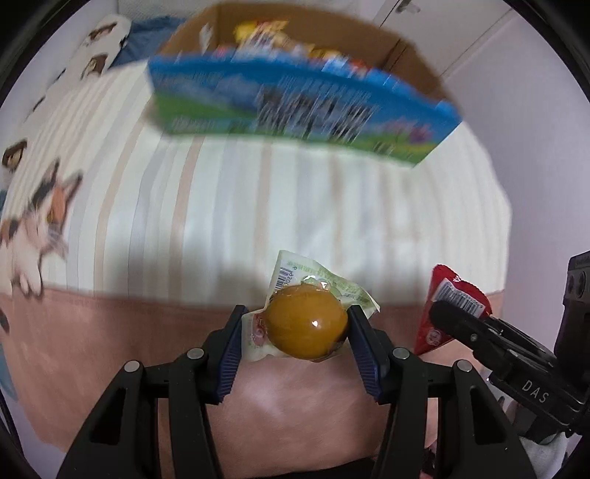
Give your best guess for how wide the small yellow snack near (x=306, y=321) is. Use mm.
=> roughly 40 mm
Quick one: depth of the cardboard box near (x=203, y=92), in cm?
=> roughly 17.1 cm
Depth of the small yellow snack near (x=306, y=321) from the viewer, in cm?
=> roughly 9.8 cm
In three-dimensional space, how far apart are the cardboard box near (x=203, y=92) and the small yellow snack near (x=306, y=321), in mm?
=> roughly 228 mm
